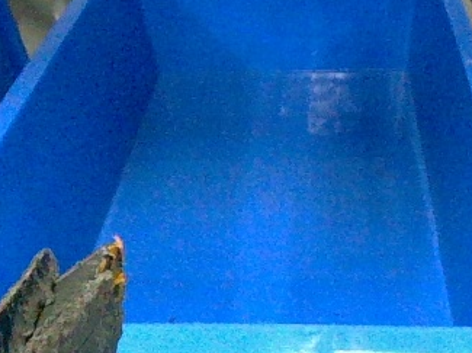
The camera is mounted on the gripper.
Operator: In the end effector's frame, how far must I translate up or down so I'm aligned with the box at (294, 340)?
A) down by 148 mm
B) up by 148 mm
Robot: A)
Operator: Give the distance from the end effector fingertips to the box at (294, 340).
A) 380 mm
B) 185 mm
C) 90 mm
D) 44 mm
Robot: B)
